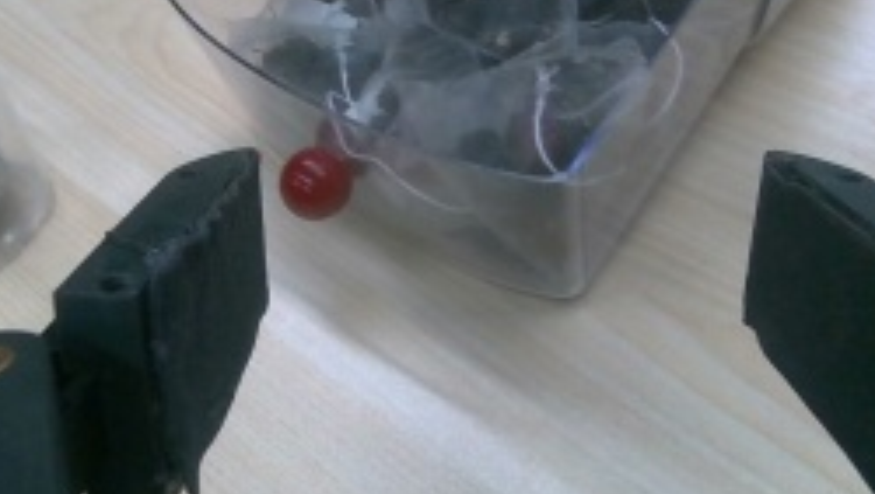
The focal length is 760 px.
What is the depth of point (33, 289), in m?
0.203
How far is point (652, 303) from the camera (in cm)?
19.1
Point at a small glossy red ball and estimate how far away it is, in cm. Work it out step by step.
Pixel: (316, 183)
Endpoints: (283, 166), (349, 199)
Span in pixels = sqrt((349 - 283)**2 + (199 - 166)**2) = 74 px
Actual span ~ 1.7 cm
Distance = focal length * actual span / span in pixels = 760 * 1.7 / 74 = 17.5 cm
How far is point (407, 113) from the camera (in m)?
0.167
